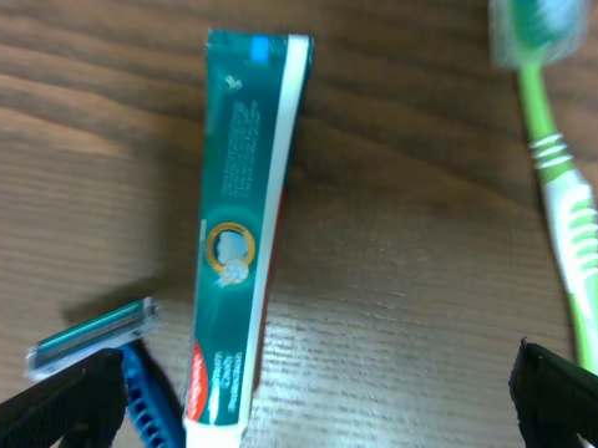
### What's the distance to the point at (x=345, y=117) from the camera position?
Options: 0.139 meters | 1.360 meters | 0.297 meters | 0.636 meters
0.139 meters

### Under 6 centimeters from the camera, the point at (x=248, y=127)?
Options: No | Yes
No

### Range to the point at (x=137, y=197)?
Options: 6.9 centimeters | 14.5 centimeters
14.5 centimeters

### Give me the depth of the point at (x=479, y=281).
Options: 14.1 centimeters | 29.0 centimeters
14.1 centimeters

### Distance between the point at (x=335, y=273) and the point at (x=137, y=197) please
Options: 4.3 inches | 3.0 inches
3.0 inches

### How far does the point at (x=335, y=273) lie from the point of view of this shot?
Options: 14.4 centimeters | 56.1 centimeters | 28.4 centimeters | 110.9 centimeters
14.4 centimeters

